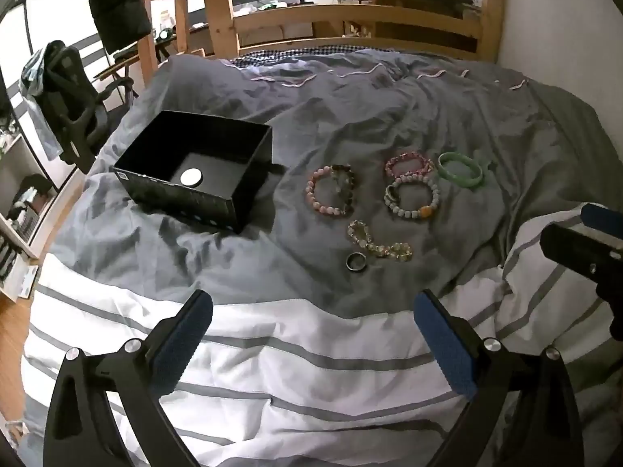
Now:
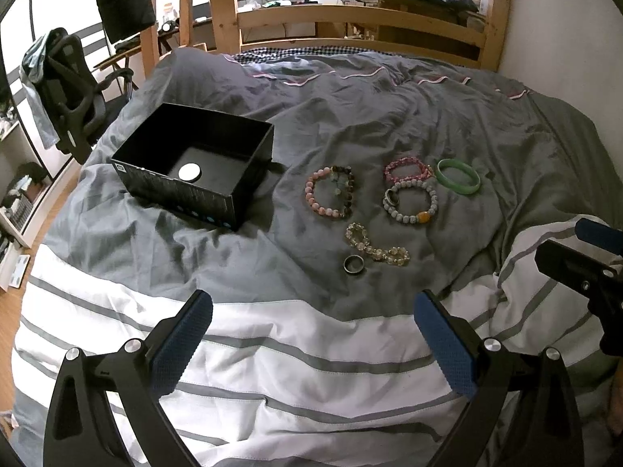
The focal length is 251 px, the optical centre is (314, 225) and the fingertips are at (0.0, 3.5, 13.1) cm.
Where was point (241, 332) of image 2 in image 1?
[245, 332]
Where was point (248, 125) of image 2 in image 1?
[246, 128]
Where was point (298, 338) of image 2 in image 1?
[302, 336]
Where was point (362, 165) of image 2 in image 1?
[362, 162]
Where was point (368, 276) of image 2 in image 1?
[371, 273]
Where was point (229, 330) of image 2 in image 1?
[232, 330]
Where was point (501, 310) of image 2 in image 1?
[506, 302]
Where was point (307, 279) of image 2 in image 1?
[309, 278]
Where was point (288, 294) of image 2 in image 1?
[291, 293]
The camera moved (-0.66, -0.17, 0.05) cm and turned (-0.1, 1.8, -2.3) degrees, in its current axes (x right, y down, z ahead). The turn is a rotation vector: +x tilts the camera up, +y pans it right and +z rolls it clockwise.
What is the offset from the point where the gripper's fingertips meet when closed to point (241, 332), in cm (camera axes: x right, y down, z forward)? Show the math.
Match in image 1: (245, 332)
Lens distortion: too large to triangulate
Estimated depth: about 18.0 cm
Right of the camera: about -5.8 cm
Down from the camera: about 8.5 cm
Offset = (right, down, depth) - fingertips = (-5.8, 8.5, 18.0) - (0.0, 3.5, 13.1) = (-5.8, 5.0, 4.9) cm
Between the fingers? no
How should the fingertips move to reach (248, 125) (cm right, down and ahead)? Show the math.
Match in image 1: (246, 128)
Lens distortion: small
Corrected for the turn = (246, 128) rotated by (0.1, -1.8, 2.3) degrees = (241, 124)
Disparity in x = 241 - 248 = -7 px, too small to triangulate
Estimated depth: about 28.0 cm
Right of the camera: about -8.1 cm
Down from the camera: about -12.2 cm
Offset = (right, down, depth) - fingertips = (-8.1, -12.2, 28.0) - (0.0, 3.5, 13.1) = (-8.1, -15.7, 14.9) cm
Between the fingers? no
